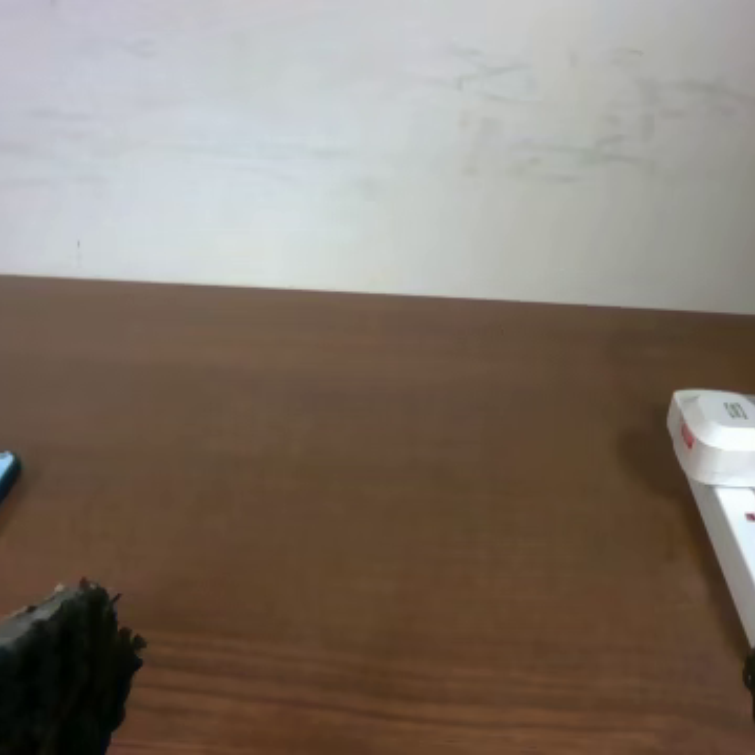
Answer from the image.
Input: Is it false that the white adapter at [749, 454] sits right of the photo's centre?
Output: No.
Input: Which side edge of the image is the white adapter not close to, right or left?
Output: Left.
